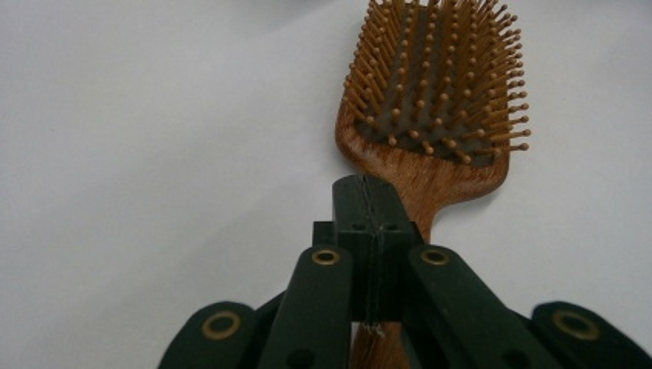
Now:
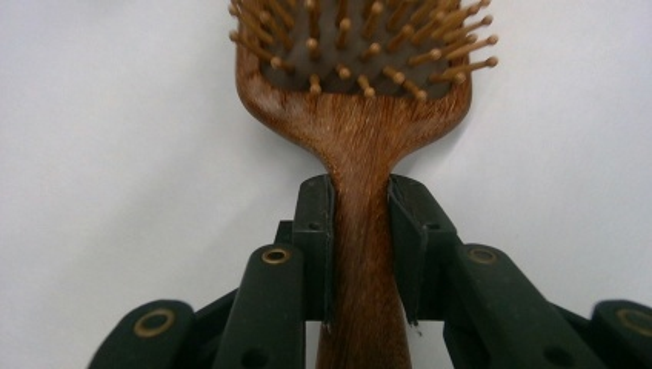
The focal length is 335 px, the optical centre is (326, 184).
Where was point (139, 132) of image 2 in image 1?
[255, 118]
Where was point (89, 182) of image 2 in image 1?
[207, 144]
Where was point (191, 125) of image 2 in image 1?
[299, 122]
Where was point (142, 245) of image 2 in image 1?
[244, 200]
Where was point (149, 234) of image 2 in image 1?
[252, 193]
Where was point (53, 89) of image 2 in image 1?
[189, 73]
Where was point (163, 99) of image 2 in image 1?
[279, 99]
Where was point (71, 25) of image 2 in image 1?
[213, 34]
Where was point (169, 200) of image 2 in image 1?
[273, 172]
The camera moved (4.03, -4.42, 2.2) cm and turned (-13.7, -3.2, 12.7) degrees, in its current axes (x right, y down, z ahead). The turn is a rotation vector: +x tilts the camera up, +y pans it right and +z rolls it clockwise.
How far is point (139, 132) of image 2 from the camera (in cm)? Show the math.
In image 1: (255, 118)
Lens distortion: small
Without the rotation = (255, 118) rotated by (13.7, 3.2, -12.7) degrees = (247, 48)
Shift in x = 247 - 139 = 108 px
Pixels from centre = 247 - 326 = -79 px
Depth = (focal length * move right - pixels from centre * move ahead) / shift = (335 * 4.03 - (-79) * 2.2) / 108 = (1350.05 - (-173.8)) / 108 = 1523.85 / 108 = 14.1 cm
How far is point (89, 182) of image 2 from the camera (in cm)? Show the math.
In image 1: (207, 144)
Lens distortion: small
Without the rotation = (207, 144) rotated by (13.7, 3.2, -12.7) degrees = (207, 88)
Shift in x = 207 - 89 = 118 px
Pixels from centre = 207 - 326 = -119 px
Depth = (focal length * move right - pixels from centre * move ahead) / shift = (335 * 4.03 - (-119) * 2.2) / 118 = (1350.05 - (-261.8)) / 118 = 1611.85 / 118 = 13.7 cm
